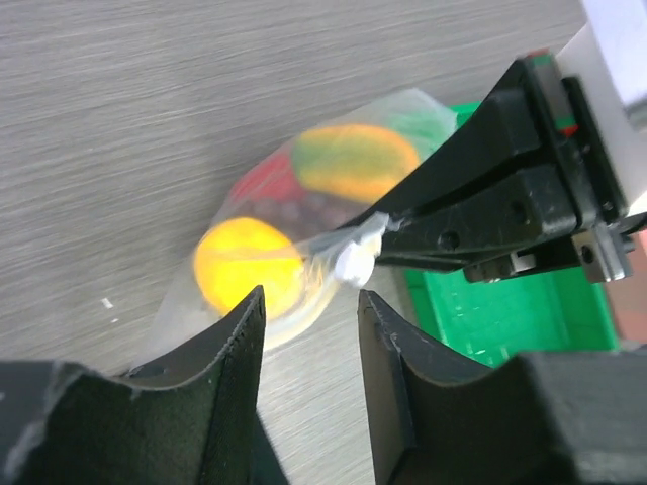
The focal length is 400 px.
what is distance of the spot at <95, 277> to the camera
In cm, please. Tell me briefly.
The depth of the spot at <95, 277> is 36.4 centimetres.
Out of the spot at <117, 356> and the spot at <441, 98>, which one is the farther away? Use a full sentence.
For the spot at <117, 356> versus the spot at <441, 98>, the deeper object is the spot at <441, 98>.
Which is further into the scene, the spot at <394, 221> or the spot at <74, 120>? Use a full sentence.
Comparing how far the spot at <394, 221> and the spot at <74, 120> are from the camera, the farther is the spot at <74, 120>.
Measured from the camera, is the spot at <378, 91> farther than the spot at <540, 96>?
yes
